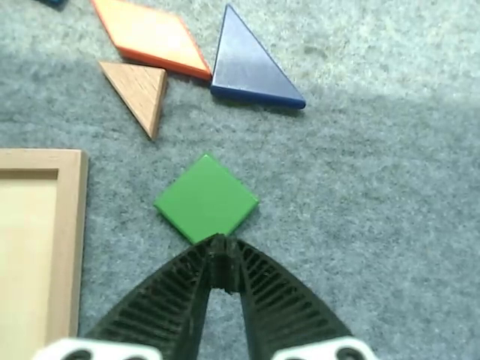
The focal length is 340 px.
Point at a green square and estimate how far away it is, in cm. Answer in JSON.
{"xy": [206, 198], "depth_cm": 15.7}
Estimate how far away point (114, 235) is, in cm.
16.2
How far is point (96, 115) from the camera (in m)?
0.17
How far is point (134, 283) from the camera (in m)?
0.16
